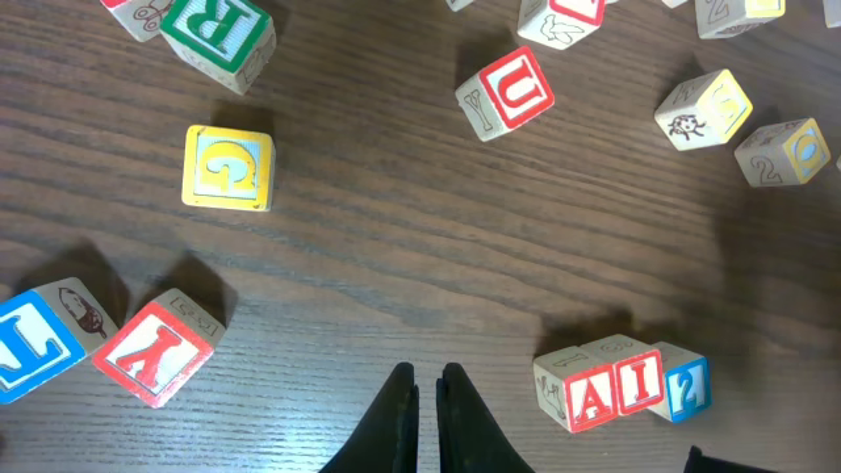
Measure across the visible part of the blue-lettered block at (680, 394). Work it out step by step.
True size ≈ 4.0 cm
Edges: (678, 422), (684, 349)
Size in pixels = √((684 - 678)² + (422 - 349)²) = 73 px
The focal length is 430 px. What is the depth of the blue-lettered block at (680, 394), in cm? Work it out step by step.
Distance from the camera = focal length · true size / size in pixels = 430 · 4.0 / 73 = 23.6 cm
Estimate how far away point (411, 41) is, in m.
0.209
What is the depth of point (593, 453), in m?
0.252
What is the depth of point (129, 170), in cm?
17.8
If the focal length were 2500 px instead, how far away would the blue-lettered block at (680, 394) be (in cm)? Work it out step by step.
Distance from the camera = focal length · true size / size in pixels = 2500 · 4.0 / 73 = 137.0 cm
